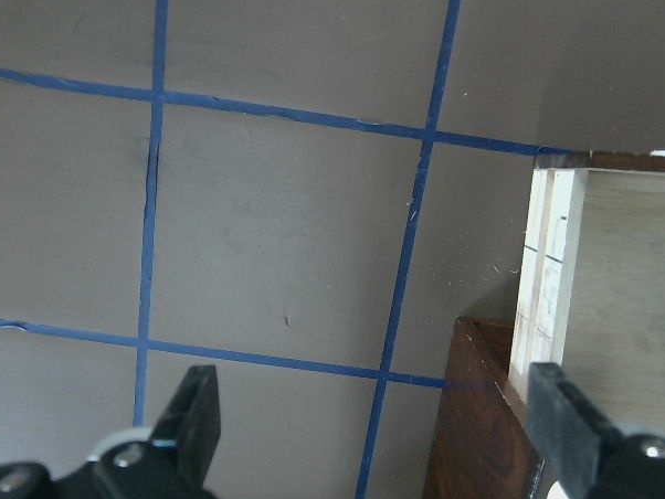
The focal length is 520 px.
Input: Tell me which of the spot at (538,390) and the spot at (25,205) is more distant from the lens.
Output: The spot at (25,205), by depth.
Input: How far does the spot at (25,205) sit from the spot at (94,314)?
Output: About 4.6 in apart.
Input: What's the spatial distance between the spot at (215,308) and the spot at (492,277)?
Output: Around 10.3 in.
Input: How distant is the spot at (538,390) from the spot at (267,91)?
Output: Best guess: 14.6 in.
